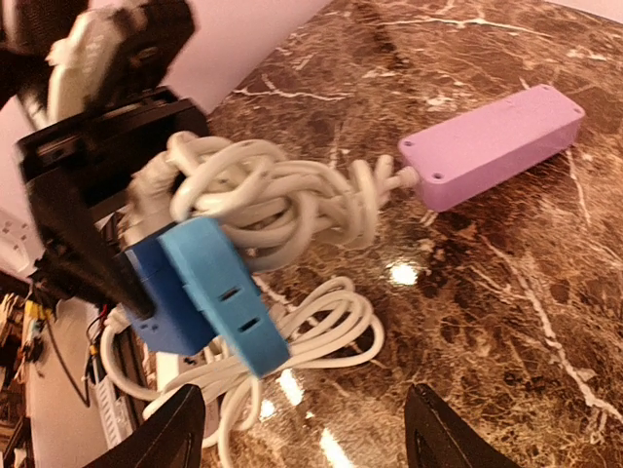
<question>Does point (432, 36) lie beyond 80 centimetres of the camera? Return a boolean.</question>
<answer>false</answer>
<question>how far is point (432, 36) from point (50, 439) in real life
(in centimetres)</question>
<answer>A straight line from point (50, 439) to point (432, 36) would be 93.4 centimetres long.</answer>
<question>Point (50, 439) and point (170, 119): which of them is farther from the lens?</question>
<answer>Between point (50, 439) and point (170, 119), the one lying at greater depth is point (50, 439).</answer>
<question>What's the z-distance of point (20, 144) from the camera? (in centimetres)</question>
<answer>In camera coordinates, point (20, 144) has a depth of 11.4 centimetres.</answer>
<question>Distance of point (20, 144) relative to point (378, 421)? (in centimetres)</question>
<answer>The distance of point (378, 421) from point (20, 144) is about 27.1 centimetres.</answer>
